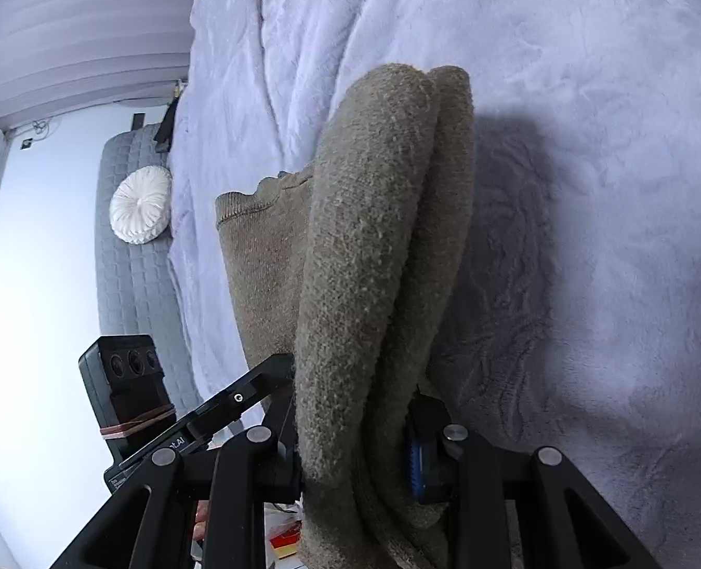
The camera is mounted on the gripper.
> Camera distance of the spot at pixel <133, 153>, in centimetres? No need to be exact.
roughly 126 cm
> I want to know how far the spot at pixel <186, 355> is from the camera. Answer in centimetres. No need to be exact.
roughly 122 cm
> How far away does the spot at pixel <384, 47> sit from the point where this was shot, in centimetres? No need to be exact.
roughly 16 cm
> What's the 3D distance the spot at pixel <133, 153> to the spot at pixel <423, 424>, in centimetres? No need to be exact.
roughly 177 cm
